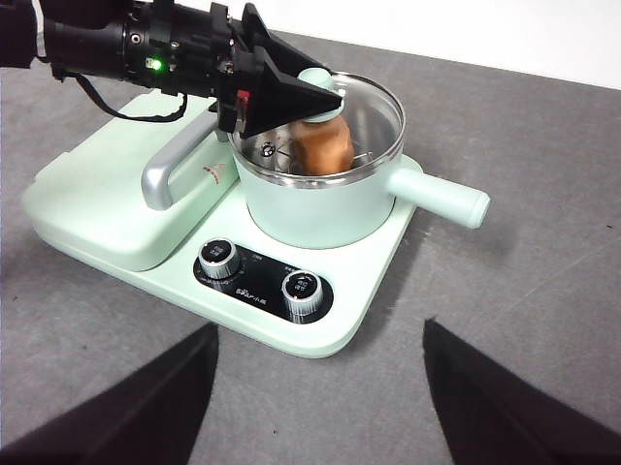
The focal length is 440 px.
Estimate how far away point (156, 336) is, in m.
0.42
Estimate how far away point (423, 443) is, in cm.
34.5
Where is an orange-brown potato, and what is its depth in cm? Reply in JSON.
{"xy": [325, 145], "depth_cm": 38.1}
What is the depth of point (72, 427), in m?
0.07
